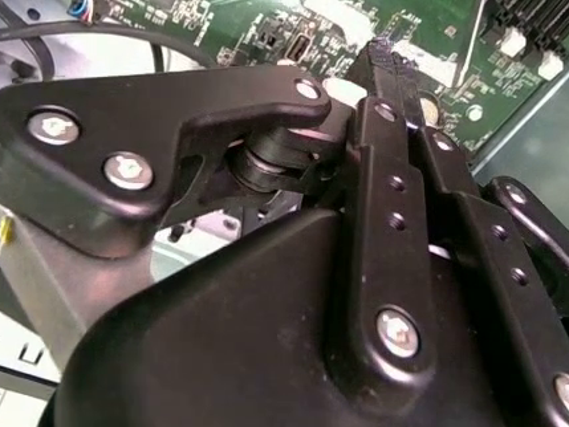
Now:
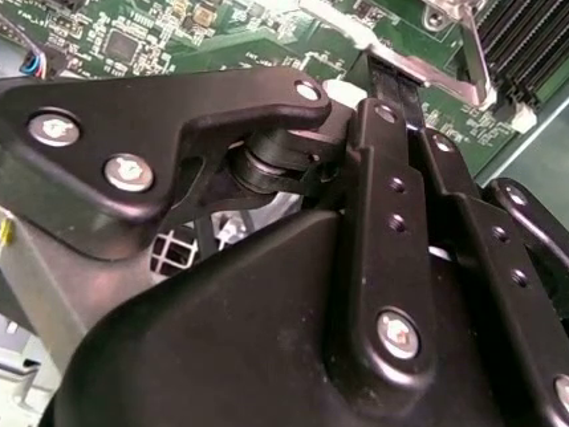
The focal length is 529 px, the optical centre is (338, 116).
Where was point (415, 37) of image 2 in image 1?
out of view
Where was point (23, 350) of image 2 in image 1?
hidden
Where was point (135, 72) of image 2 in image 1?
[175, 19]
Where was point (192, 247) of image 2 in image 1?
hidden
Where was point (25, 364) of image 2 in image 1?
hidden
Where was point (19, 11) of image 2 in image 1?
out of view
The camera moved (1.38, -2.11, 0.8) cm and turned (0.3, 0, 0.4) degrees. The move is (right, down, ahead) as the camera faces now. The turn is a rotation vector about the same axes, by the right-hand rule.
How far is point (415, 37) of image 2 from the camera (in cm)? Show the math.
Match in image 1: out of view, so can't triangulate
Depth by eye ≈ 20.7 cm
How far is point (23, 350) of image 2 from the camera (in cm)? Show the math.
Match in image 1: hidden, so can't triangulate
Depth by eye ≈ 18.8 cm
